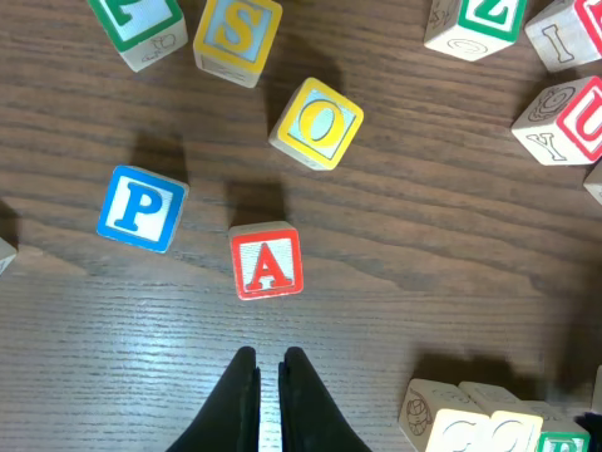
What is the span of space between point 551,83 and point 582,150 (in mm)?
48

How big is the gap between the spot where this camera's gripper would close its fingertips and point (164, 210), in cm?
9.4

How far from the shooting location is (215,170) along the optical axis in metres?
0.197

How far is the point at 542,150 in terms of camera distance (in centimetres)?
22.1

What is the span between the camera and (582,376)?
0.258 meters

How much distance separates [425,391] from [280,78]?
7.05 inches

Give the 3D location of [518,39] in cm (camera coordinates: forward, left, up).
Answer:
(22.1, -11.3, 9.7)

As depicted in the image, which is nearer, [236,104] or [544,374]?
[236,104]

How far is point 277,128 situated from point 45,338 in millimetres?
152

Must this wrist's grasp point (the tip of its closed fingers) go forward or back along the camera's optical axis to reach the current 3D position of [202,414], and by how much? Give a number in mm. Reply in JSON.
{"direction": "back", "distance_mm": 32}

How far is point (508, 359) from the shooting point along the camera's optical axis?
246mm

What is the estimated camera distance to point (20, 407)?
0.191 meters

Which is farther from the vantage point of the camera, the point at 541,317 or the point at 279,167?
the point at 541,317

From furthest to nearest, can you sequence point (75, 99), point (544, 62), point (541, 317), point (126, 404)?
point (541, 317) → point (544, 62) → point (126, 404) → point (75, 99)

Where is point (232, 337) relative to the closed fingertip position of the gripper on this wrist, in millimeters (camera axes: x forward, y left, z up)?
(115, 27, -24)

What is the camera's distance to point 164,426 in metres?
0.208

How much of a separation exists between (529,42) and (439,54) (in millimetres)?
51

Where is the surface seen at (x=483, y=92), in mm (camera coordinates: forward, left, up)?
(221, -95, 70)

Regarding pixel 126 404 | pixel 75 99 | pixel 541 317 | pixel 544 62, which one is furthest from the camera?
pixel 541 317

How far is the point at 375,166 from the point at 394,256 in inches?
1.93

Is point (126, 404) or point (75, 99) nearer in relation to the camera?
point (75, 99)

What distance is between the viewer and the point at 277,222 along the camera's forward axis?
198 mm

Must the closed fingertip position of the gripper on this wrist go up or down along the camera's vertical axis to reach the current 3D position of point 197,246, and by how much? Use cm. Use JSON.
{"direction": "up", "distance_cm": 2.4}

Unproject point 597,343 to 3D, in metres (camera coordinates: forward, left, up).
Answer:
(0.257, -0.176, -0.070)

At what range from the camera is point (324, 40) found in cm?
20.0

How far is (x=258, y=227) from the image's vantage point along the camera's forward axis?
190 millimetres

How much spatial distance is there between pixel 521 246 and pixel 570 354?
0.076 metres
